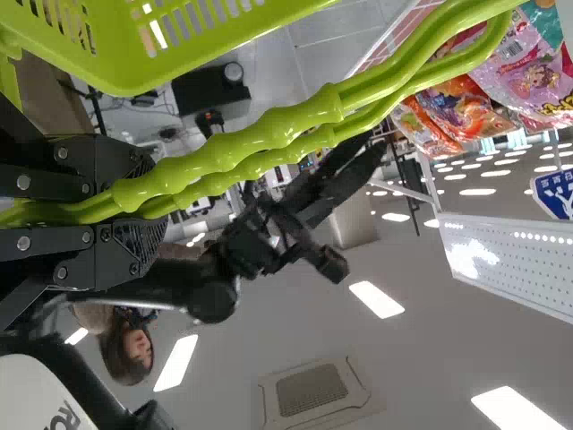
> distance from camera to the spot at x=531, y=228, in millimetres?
Roughly 634 mm.
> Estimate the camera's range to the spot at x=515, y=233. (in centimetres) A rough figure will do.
It's 68 cm away.
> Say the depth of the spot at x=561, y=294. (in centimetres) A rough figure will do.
It's 61 cm away.
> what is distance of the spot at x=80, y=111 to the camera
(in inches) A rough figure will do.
The depth is 63 in.
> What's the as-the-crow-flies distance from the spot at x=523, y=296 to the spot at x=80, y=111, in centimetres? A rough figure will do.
The distance is about 180 cm.
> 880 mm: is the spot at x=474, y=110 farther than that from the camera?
no
